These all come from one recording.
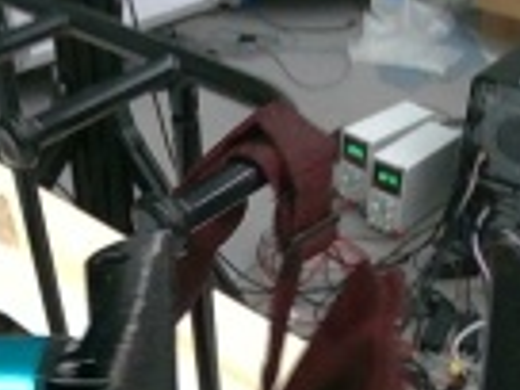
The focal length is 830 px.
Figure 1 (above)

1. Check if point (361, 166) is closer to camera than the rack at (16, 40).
no
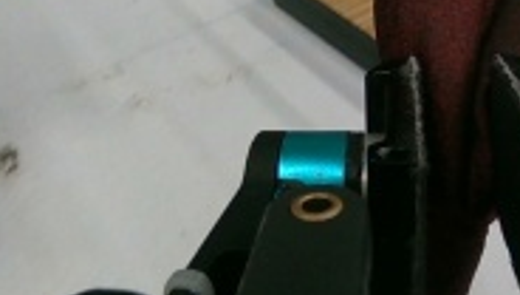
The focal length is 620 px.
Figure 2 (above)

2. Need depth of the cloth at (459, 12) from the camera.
About 11.3 centimetres from the camera.
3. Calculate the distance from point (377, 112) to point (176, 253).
Around 22.1 centimetres, point to point.
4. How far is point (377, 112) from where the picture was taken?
9.4 centimetres.
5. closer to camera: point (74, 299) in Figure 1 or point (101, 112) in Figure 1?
The closer one is point (101, 112) in Figure 1.
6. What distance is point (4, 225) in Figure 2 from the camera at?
33.2 centimetres, roughly.
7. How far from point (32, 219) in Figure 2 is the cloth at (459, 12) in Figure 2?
approx 26.9 centimetres
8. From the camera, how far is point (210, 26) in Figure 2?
Approximately 42.6 centimetres.
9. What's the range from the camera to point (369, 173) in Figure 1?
164.4 centimetres from the camera.
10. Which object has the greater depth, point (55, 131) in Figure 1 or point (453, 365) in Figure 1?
My answer is point (453, 365) in Figure 1.
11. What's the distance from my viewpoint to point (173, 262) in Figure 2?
Somewhere near 29.9 centimetres.
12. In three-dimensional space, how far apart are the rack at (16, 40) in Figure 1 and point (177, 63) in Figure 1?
The distance is about 5.1 centimetres.
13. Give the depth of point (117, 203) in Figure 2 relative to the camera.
The depth is 33.0 centimetres.
